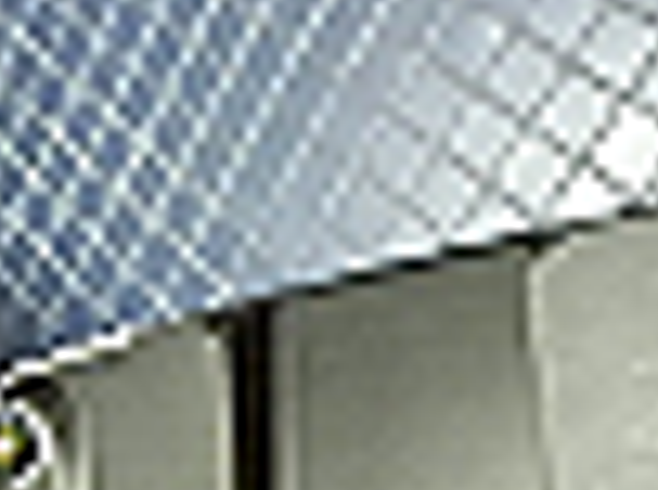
Could you figure out which of the surface at 70,109 and the surface at 445,328 is farther away?
The surface at 70,109
Could you figure out which of the surface at 6,70 and the surface at 509,45 is farther away?
The surface at 6,70
At what distance from the camera does the surface at 612,6 appear in mm?
Approximately 843 mm
